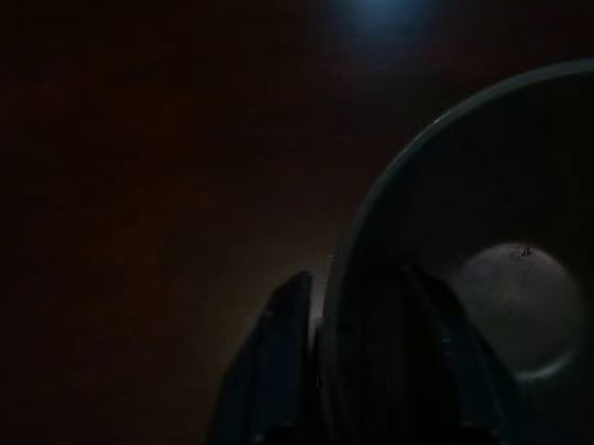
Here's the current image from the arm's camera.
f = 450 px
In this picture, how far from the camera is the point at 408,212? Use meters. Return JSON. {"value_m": 0.10}
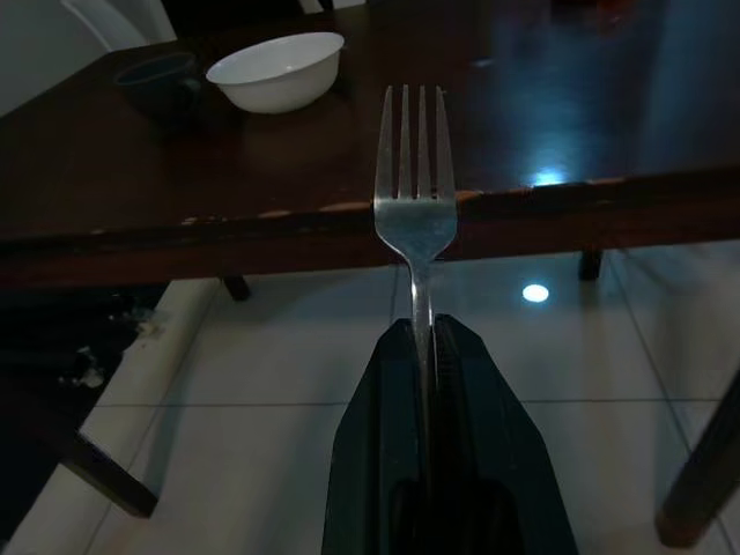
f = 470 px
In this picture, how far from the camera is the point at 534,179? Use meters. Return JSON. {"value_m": 0.29}
